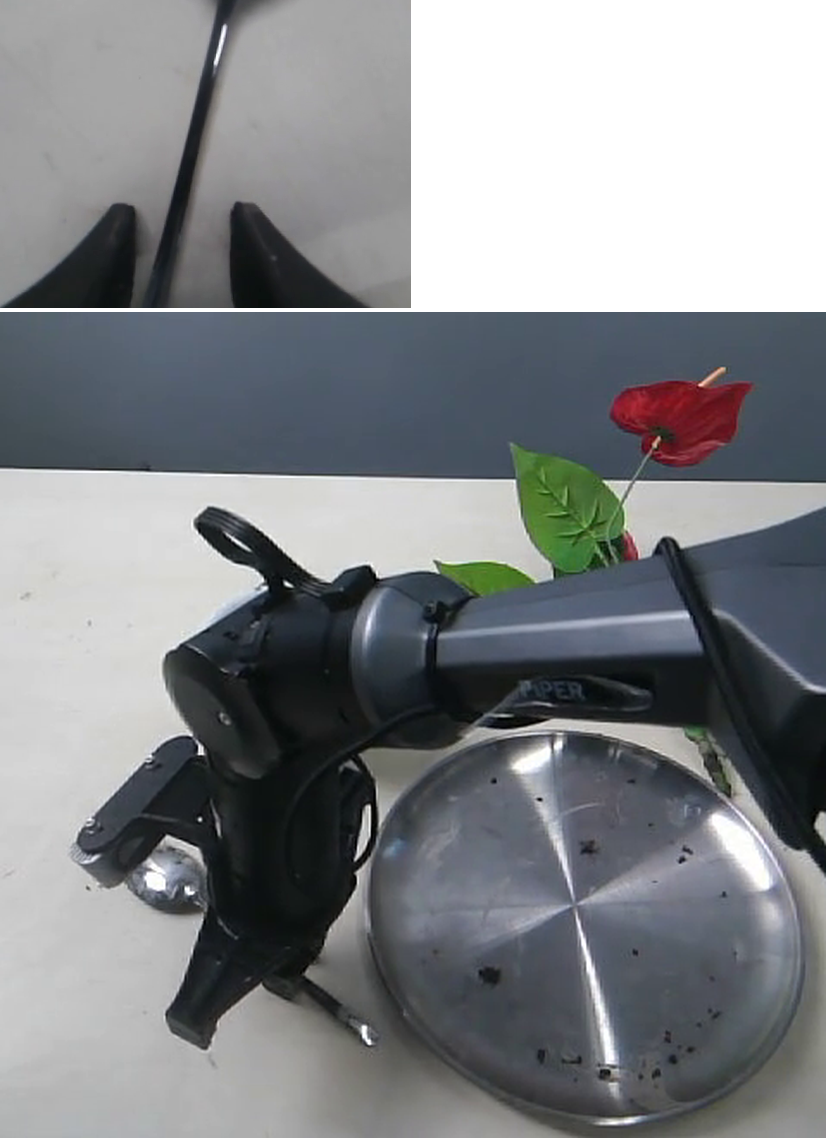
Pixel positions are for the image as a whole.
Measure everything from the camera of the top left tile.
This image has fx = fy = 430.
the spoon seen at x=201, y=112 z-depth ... 11.0 cm
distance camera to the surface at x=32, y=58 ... 10.7 cm
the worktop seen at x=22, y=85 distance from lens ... 11.0 cm
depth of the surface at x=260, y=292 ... 9.2 cm
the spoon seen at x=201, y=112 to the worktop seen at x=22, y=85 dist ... 4.7 cm
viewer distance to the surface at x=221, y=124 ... 11.3 cm
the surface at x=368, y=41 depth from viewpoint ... 10.5 cm
